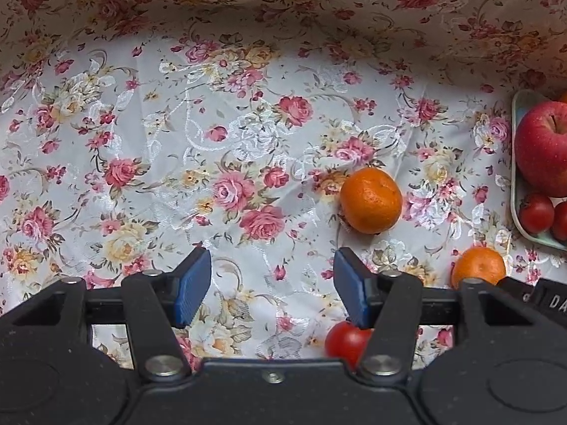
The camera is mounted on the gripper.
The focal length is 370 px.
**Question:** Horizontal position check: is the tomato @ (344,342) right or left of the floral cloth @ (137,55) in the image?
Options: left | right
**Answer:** right

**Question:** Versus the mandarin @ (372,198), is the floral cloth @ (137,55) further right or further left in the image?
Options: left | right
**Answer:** left

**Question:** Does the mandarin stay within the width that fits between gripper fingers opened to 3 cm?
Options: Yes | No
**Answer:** No

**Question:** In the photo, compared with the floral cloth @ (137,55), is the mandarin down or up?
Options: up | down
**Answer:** down

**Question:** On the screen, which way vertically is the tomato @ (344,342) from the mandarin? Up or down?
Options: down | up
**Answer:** down

